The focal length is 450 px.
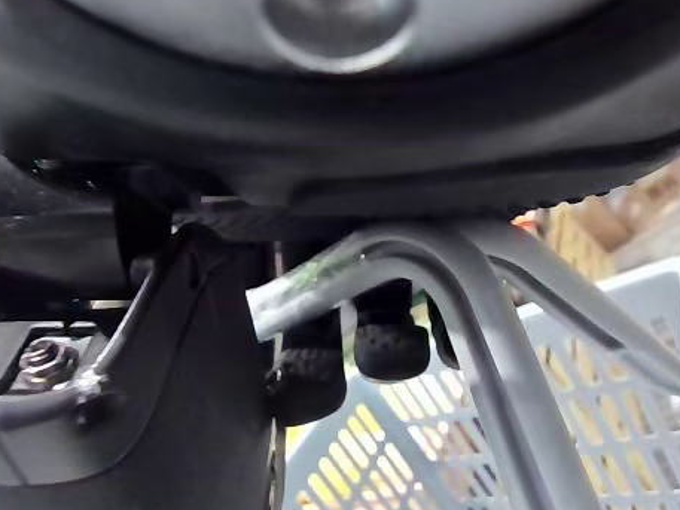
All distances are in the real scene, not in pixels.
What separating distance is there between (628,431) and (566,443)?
0.26 m

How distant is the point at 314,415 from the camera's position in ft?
0.32

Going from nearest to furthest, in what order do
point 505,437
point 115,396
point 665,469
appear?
point 115,396 < point 505,437 < point 665,469

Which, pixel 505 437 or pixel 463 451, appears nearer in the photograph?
pixel 505 437

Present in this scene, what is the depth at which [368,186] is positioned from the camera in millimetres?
62

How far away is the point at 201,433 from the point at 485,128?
0.05 metres

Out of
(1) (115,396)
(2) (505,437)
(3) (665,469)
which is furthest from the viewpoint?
(3) (665,469)

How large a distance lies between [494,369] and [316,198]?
38 mm

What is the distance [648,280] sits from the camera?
0.993ft

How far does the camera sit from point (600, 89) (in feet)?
0.17

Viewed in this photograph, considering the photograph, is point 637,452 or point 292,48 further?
point 637,452

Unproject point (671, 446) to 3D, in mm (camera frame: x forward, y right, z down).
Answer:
(254, 181, 105)

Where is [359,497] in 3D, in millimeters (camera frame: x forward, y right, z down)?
(323, 14, 179)

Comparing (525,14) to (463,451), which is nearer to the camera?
(525,14)

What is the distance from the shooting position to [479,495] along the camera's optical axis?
0.35m

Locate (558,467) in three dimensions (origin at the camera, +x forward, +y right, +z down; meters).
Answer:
(0.068, 0.032, 0.032)

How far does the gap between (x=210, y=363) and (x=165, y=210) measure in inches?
0.90

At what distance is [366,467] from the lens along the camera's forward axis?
33.5 centimetres

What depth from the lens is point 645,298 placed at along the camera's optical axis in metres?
0.30

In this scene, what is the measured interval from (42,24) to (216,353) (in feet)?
0.15

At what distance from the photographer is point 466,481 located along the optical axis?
356 mm

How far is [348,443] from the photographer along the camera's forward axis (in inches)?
13.13

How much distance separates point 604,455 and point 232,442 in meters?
0.31
